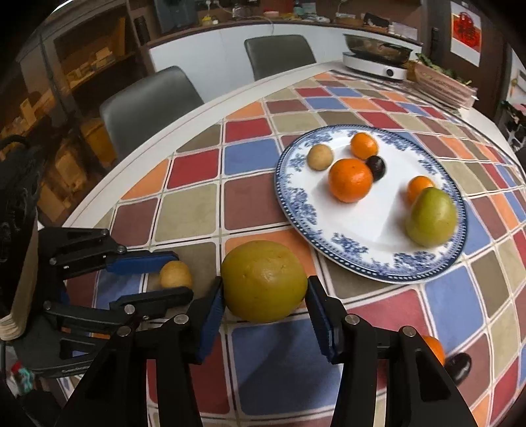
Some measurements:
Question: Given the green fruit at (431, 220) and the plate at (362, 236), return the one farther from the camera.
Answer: plate

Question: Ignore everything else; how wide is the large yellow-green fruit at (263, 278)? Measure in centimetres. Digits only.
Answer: 4.3

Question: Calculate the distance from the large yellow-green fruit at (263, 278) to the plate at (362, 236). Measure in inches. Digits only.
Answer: 4.0

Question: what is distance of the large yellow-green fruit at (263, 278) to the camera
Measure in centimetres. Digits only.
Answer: 9.4

